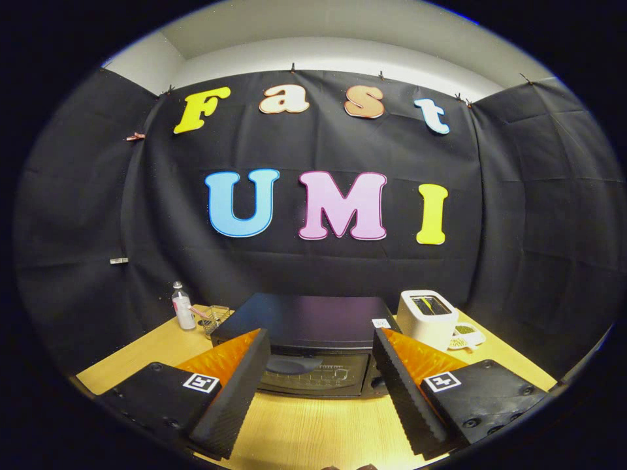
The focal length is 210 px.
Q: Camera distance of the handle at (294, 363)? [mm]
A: ~261mm
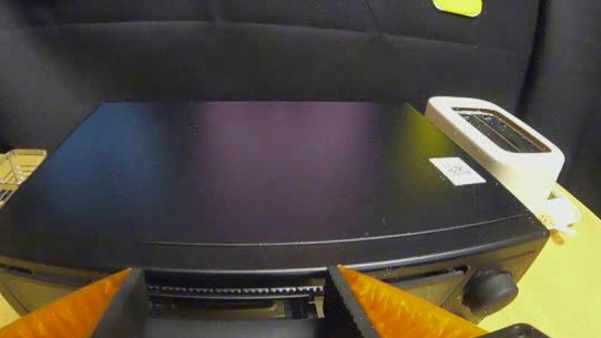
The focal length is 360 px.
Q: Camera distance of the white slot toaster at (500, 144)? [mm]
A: ~386mm
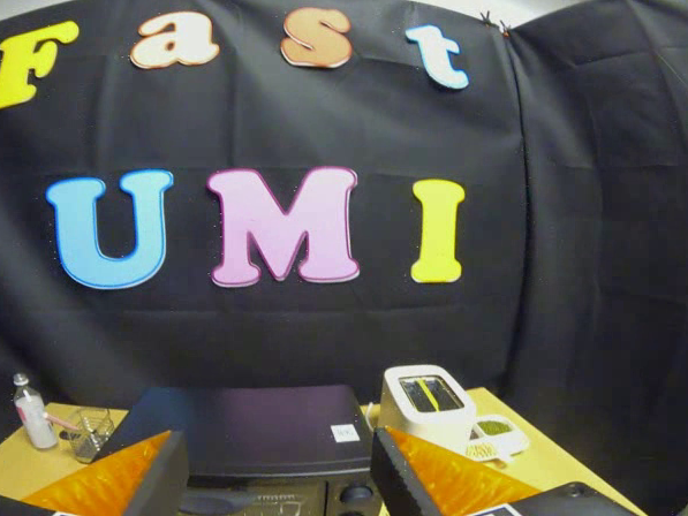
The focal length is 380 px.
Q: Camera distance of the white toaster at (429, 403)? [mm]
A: ~562mm
